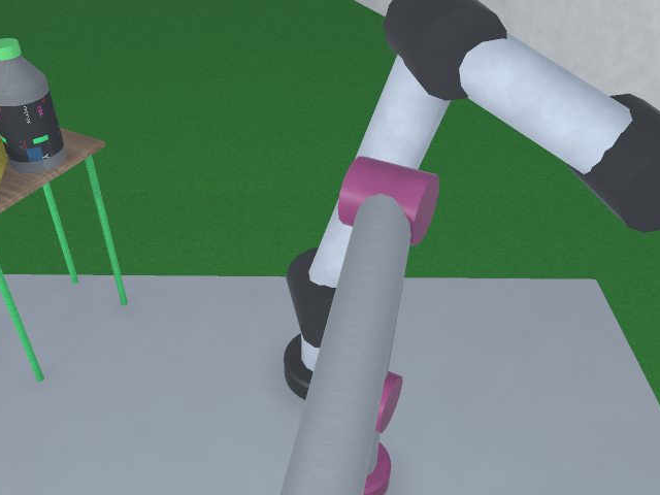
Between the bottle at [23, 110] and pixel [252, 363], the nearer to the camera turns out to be the bottle at [23, 110].
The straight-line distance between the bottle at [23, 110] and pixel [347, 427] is 0.54 meters.
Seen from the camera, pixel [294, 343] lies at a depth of 0.86 meters.
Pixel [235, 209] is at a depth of 2.41 meters.
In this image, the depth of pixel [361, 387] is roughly 0.39 meters.
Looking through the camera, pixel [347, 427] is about 0.37 meters away.
